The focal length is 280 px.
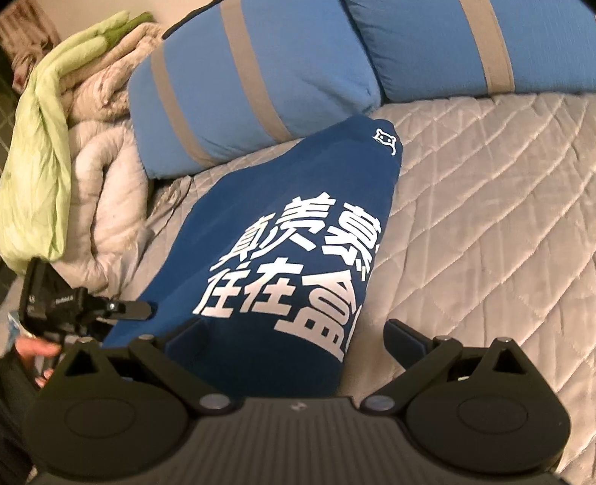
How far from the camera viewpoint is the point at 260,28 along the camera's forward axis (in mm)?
358

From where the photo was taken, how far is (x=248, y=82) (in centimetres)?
41.7

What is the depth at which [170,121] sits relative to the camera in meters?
0.515

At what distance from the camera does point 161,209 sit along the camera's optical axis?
1.874 ft

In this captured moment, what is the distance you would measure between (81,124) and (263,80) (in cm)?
51.6

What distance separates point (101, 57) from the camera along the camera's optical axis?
0.521 metres

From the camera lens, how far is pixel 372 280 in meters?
0.216

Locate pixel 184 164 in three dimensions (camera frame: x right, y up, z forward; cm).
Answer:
(-25.6, 17.8, 58.4)

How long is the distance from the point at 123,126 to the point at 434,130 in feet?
2.186

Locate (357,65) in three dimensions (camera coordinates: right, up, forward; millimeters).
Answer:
(88, 262, 350)

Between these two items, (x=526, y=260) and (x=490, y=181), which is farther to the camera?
(x=490, y=181)

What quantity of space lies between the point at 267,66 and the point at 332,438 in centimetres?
47.6

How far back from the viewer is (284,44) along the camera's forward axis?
0.361 m

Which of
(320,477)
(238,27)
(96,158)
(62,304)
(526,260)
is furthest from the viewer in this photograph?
(96,158)

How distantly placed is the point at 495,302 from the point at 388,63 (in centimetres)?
34.1

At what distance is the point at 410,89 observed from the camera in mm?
342

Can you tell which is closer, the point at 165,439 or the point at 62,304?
the point at 165,439
